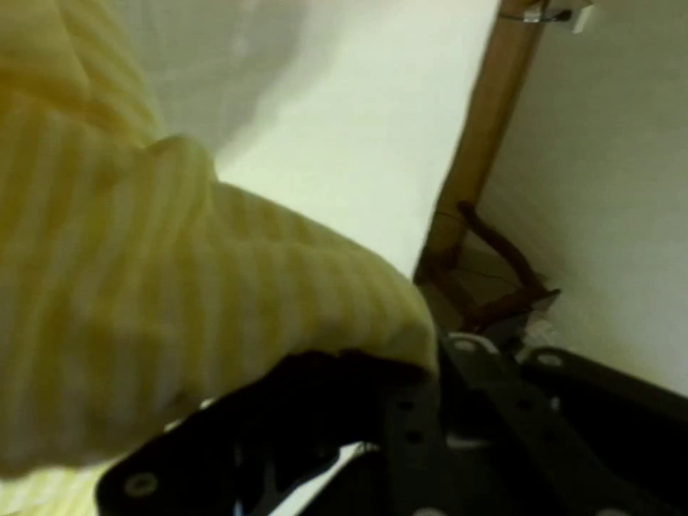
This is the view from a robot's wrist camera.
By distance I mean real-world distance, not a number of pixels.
the spot at (135, 425) ↔ the spot at (534, 163) distance: 199.3 centimetres
the spot at (534, 163) vs the spot at (385, 424) farther: the spot at (534, 163)
the spot at (614, 481) depth (from camera): 7.9 centimetres
the spot at (385, 424) to the spot at (535, 25) straight line: 179.3 centimetres
depth reading for the spot at (196, 317): 10.6 centimetres
measured distance the spot at (196, 317) to the spot at (614, 481): 7.7 centimetres
distance from camera to the spot at (535, 25): 163.2 centimetres
depth of the spot at (608, 49): 152.4 centimetres
